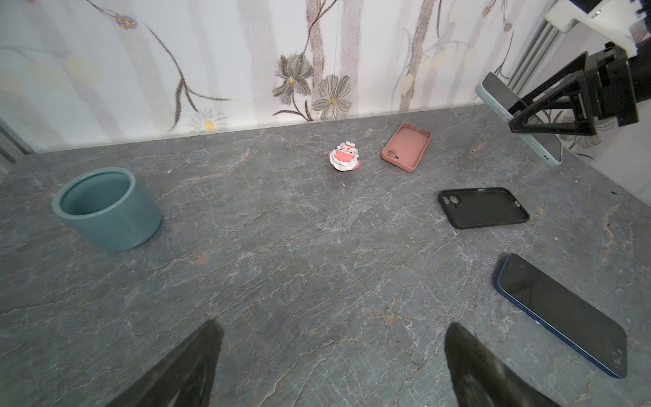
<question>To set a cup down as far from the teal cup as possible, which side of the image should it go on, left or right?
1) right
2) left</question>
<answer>1</answer>
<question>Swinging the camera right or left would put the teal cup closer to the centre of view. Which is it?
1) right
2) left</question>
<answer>2</answer>
